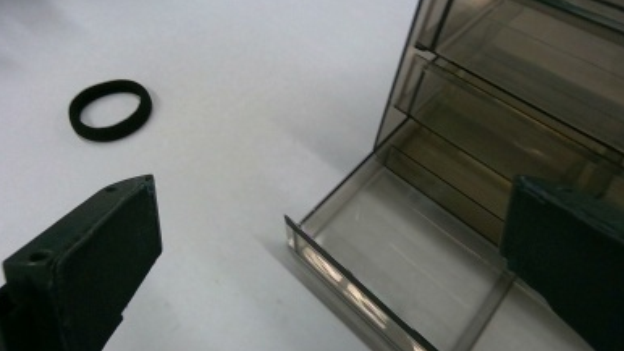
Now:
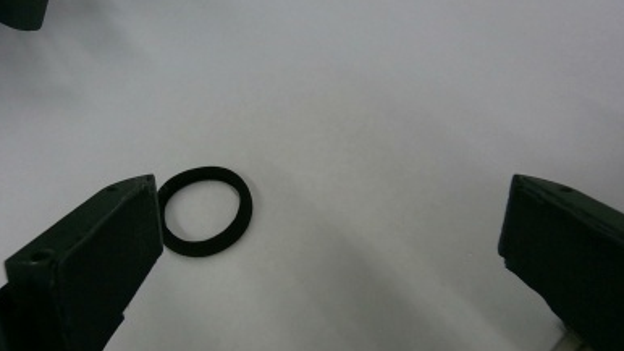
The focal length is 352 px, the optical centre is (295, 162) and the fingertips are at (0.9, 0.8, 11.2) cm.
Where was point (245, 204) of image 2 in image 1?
[144, 104]
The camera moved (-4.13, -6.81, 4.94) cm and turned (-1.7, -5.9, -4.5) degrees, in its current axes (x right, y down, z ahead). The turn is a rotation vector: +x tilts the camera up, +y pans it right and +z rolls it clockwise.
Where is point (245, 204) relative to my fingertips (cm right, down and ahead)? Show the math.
Same point in image 1: (144, 104)
Lens distortion: small
With the camera's turn undone = (144, 104) rotated by (1.7, 5.9, 4.5) degrees = (190, 86)
Shift in y = 86 - 204 = -118 px
Pixels from centre = 86 - 162 = -76 px
Depth = (focal length * move down - pixels from centre * move ahead) / shift = (352 * (-6.81) - (-76) * 4.94) / (-118) = (-2397.12 - (-375.44)) / (-118) = -2021.68 / (-118) = 17.1 cm
Right of the camera = (x - centre x) * depth / focal length = (245 - 295) * 17.1 / 352 = -2.4 cm
Down from the camera = (y - centre y) * depth / focal length = (204 - 162) * 17.1 / 352 = 2.0 cm
Offset = (right, down, depth) - fingertips = (-2.4, 2.0, 17.1) - (0.9, 0.8, 11.2) = (-3.3, 1.2, 5.9) cm
Between the fingers? no
